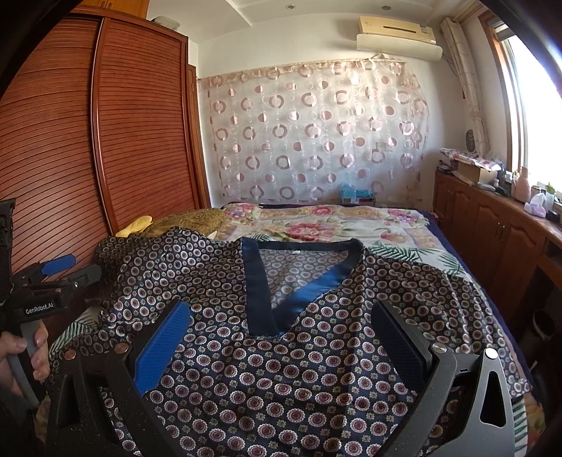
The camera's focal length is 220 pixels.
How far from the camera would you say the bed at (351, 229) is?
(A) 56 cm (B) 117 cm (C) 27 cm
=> (B)
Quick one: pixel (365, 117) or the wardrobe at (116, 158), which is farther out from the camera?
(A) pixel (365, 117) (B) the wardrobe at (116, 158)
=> (A)
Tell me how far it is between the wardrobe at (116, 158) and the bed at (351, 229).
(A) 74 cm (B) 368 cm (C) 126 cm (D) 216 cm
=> (C)
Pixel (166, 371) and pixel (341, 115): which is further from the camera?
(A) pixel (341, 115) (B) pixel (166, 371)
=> (A)
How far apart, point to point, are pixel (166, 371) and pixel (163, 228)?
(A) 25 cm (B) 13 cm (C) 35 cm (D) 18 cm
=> (C)
